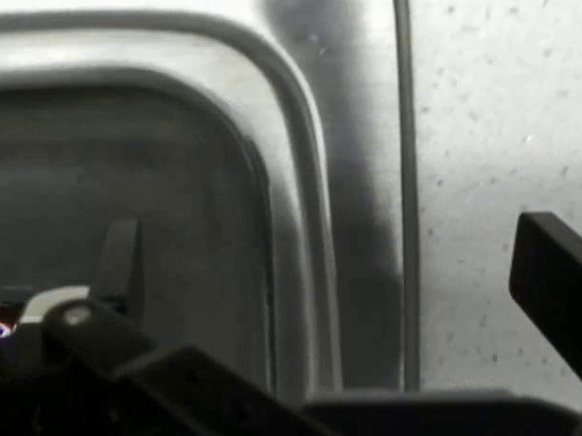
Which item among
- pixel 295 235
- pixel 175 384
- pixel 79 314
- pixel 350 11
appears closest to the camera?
pixel 175 384

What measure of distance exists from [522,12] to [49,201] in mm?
253

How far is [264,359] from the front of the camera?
272 mm

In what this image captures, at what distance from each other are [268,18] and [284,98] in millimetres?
27

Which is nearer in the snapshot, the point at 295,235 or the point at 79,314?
the point at 79,314

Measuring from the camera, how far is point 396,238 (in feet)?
0.809

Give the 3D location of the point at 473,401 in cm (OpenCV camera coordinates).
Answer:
(2.4, 2.4, 9.8)

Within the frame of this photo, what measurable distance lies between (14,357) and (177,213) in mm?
261

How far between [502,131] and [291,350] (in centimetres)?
10.6

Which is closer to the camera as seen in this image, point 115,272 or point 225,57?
point 115,272

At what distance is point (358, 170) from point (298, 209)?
2.4cm

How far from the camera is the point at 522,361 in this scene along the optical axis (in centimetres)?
26.2

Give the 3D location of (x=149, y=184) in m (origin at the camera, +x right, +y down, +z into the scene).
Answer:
(-0.075, -0.018, 0.363)

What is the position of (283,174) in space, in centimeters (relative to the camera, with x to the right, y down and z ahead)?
(-0.3, -1.5, 24.0)

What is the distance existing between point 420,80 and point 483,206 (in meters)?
0.049

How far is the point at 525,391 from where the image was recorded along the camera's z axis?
0.266 m

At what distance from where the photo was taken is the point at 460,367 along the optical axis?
0.262 meters

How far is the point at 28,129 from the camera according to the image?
0.344 m

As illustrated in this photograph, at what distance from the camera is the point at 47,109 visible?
33.4 cm

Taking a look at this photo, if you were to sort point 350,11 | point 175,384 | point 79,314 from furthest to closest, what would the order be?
point 350,11
point 79,314
point 175,384

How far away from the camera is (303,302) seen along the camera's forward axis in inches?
9.92

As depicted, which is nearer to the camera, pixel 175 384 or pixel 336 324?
pixel 175 384

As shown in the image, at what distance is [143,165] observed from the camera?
35.6 centimetres
